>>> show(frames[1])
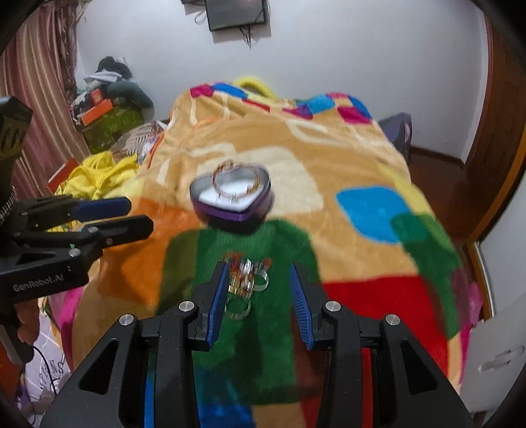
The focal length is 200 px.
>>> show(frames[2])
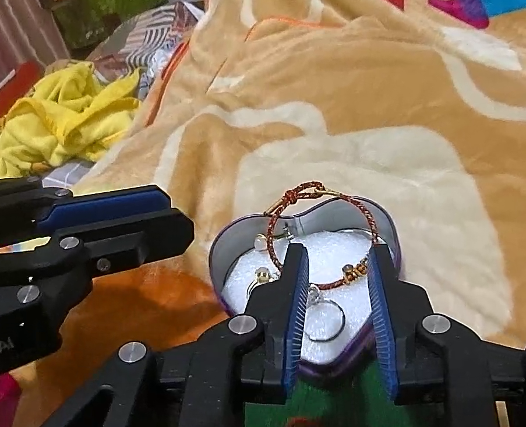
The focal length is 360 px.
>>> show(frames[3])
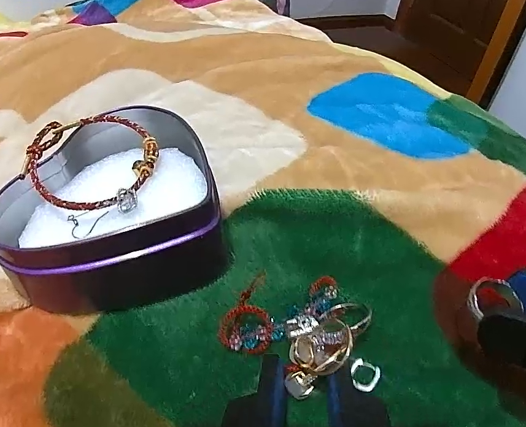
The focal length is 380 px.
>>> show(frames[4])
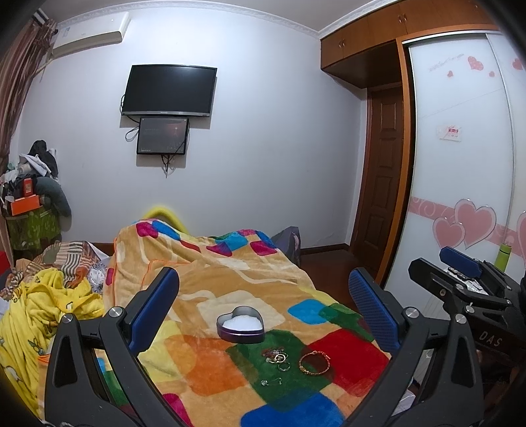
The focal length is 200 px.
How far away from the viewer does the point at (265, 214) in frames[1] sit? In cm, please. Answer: 22.8cm.
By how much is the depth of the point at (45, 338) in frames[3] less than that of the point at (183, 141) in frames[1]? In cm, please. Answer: 41.8cm.
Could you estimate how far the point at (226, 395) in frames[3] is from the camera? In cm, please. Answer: 10.9cm.
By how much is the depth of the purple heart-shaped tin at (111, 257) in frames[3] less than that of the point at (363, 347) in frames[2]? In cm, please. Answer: 3.6cm.
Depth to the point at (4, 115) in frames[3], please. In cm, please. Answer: 21.6cm.
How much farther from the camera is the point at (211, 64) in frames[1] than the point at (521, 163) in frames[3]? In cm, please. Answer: 96.1cm.
